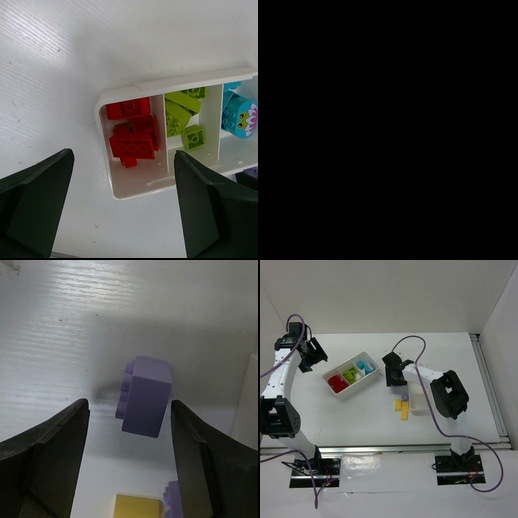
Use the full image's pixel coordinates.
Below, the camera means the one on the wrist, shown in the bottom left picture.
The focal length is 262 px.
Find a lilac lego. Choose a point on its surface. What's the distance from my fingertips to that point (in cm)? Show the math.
Where the fingertips would meet: pixel (128, 406), depth: about 14.9 cm
Lilac lego: pixel (146, 396), depth: about 12.4 cm
Ahead = object depth - fingertip depth = 12.4 - 14.9 = -2.5 cm
Right of the fingertips: about 0.9 cm
Down from the fingertips: about -0.8 cm
Distance = sqrt(ahead^2 + right^2 + down^2) = sqrt((-2.5)^2 + 0.9^2 + (-0.8)^2) = 2.8 cm
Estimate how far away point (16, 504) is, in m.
0.07
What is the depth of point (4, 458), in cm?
6.3
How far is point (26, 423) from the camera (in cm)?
16.7
